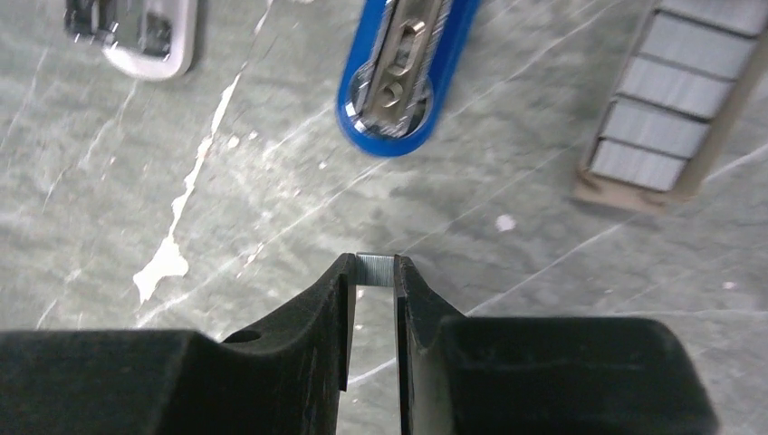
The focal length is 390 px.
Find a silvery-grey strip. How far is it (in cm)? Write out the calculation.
Location: (644, 126)
Edge pixels: (650, 148), (660, 109)
Span in pixels = √((660 − 650)² + (148 − 109)²) = 40 px
Real span ≈ 1.4 cm
Distance from the camera = focal length × real span ÷ span in pixels = 390 × 1.4 ÷ 40 = 13.7 cm
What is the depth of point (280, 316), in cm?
8.8
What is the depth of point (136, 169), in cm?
15.9
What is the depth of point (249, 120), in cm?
15.0
